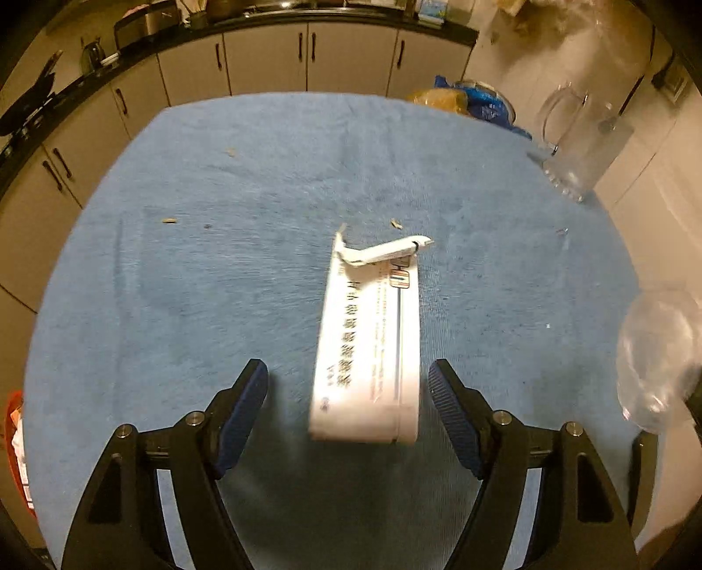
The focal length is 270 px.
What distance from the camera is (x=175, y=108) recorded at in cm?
25.4

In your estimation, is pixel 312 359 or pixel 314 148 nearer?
pixel 312 359

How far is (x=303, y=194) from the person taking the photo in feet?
0.61

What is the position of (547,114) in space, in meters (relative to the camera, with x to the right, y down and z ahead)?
(0.249, -0.223, 0.212)

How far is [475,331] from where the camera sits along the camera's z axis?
15.1cm

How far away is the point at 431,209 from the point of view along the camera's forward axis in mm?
194

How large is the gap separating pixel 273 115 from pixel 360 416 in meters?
0.29

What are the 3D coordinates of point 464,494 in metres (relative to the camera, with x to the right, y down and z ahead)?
(0.062, 0.110, 0.106)

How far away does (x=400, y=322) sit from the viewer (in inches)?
5.29

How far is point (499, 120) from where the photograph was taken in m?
0.52

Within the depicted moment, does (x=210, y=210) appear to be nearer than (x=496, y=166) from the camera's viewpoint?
Yes

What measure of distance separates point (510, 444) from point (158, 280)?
19.9 cm

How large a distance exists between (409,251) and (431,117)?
248 millimetres

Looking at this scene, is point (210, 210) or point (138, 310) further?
point (210, 210)

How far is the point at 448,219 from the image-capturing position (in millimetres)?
192

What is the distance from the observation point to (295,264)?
0.522ft

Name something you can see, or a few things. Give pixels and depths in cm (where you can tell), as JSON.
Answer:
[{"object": "white carton", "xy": [368, 343], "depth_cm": 12.8}, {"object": "red basket", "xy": [16, 457]}]

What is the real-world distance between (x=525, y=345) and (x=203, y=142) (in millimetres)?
332
